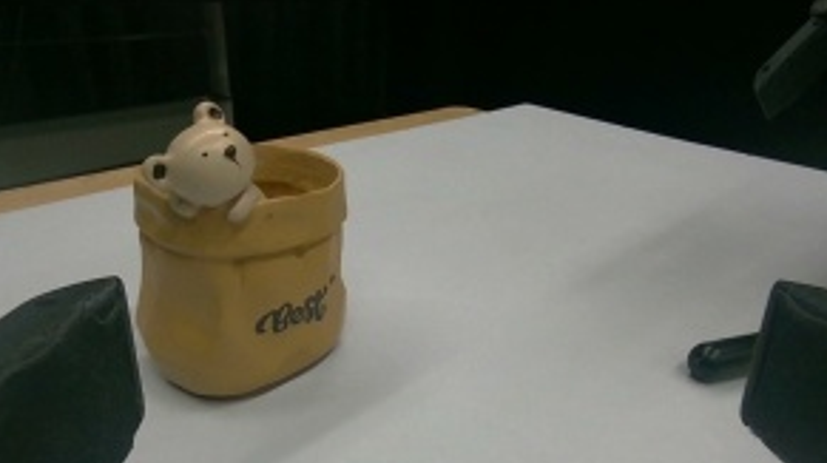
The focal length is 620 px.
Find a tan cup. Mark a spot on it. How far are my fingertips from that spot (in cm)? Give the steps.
Where the fingertips would meet: at (453, 359), depth ≈ 11.2 cm
Tan cup: at (240, 293), depth ≈ 21.1 cm
Forward = object depth − fingertip depth = 21.1 − 11.2 = 9.9 cm
Right of the fingertips ≈ -6.4 cm
Down from the fingertips ≈ -1.6 cm
Distance = √(forward² + right² + down²) = √(9.9² + (-6.4)² + (-1.6)²) = 11.9 cm
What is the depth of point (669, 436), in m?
0.23
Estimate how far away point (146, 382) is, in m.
0.24
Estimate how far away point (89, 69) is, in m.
1.59
